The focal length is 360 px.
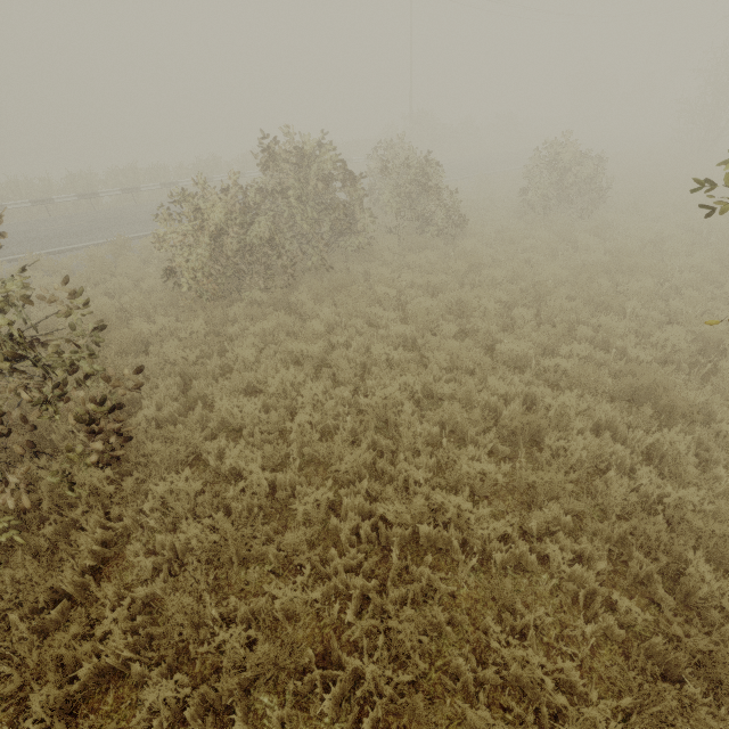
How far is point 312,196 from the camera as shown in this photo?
9789 mm

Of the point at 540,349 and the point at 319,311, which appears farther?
the point at 319,311

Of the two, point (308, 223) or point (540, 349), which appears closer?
point (540, 349)

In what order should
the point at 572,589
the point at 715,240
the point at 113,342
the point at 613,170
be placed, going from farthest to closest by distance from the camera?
the point at 613,170
the point at 715,240
the point at 113,342
the point at 572,589

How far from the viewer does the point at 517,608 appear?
11.5ft

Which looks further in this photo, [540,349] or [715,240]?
[715,240]

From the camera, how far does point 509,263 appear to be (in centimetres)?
980

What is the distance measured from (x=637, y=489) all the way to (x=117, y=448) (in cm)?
678

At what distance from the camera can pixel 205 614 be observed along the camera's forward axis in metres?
3.48

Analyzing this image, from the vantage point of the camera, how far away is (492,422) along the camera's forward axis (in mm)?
5270

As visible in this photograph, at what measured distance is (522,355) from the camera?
22.1 ft

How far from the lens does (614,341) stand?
687 cm

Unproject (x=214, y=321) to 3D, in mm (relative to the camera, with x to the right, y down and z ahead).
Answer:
(-3381, -964, 8227)

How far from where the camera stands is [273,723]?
298 cm

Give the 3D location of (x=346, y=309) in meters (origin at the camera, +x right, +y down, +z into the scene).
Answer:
(-0.42, -1.30, 8.61)

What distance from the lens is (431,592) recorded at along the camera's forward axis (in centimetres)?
380

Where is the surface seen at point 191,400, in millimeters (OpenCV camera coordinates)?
(-3129, 651, 6609)

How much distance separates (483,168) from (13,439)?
27807mm

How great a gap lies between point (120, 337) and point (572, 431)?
27.2ft

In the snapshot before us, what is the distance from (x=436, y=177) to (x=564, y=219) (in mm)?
4656

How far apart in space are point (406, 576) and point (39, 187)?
91.5 feet

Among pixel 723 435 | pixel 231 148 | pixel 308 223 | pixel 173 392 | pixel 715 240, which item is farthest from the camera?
pixel 231 148
